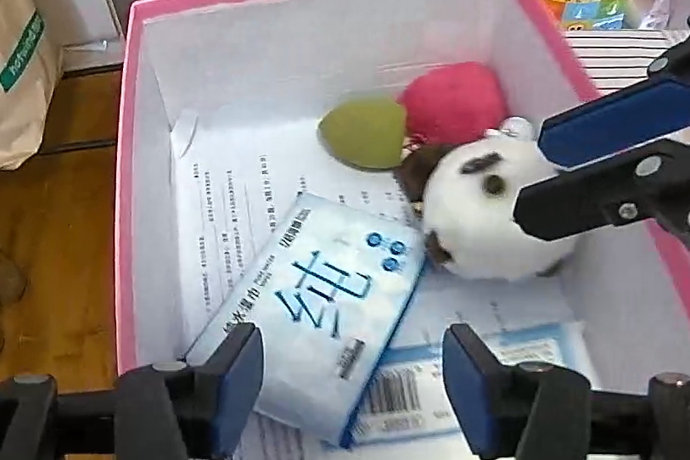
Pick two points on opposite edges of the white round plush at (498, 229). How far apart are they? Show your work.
Physical span ≈ 6.6 cm
Edge pixels: (476, 141), (511, 279)
Apparent span = √((511 - 476)² + (279 - 141)²) = 142 px
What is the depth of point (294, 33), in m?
0.330
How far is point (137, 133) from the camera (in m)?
0.263
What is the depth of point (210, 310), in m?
0.311
